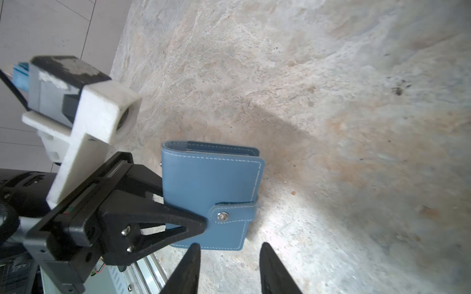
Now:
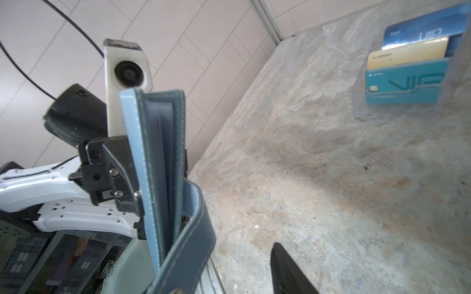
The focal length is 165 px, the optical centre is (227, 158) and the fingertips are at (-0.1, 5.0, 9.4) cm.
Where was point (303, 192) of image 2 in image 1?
[272, 147]
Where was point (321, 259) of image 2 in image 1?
[305, 261]
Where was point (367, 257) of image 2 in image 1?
[385, 263]
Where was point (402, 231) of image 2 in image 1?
[462, 222]
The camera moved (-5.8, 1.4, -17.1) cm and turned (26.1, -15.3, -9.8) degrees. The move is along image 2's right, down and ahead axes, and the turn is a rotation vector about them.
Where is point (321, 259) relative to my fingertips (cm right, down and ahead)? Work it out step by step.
Match in image 1: (305, 261)
Lens distortion: small
Without the rotation = (305, 261) rotated by (-26.1, 15.3, 9.8) degrees = (412, 528)
Parallax in y = 528 - 259 = 269 px
Pixels from centre = 528 - 158 = 370 px
Depth = (focal length * move down - pixels from centre * move ahead) / parallax = (165 * 1.4 - 370 * (-17.1)) / 269 = (231 - (-6327)) / 269 = 6558 / 269 = 24.4 cm
Right of the camera: about 13.9 cm
Down from the camera: about 14.0 cm
From the fingertips = (right, down, depth) - fingertips = (13.9, 14.0, 24.4) - (-0.1, 5.0, 9.4) = (14.0, 9.0, 15.0) cm
Would closing now pinch that exact spot? no
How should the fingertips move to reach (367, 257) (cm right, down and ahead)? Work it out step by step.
Match in image 1: (385, 263)
Lens distortion: small
Without the rotation = (385, 263) rotated by (-26.1, 15.3, 9.8) degrees = (729, 727)
Parallax in y = 727 - 257 = 470 px
Pixels from centre = 727 - 158 = 569 px
Depth = (focal length * move down - pixels from centre * move ahead) / parallax = (165 * 1.4 - 569 * (-17.1)) / 470 = (231 - (-9729.9)) / 470 = 9960.9 / 470 = 21.2 cm
Right of the camera: about 18.1 cm
Down from the camera: about 11.9 cm
From the fingertips = (right, down, depth) - fingertips = (18.1, 11.9, 21.2) - (-0.1, 5.0, 9.4) = (18.2, 6.9, 11.8) cm
Would closing now pinch that exact spot? no
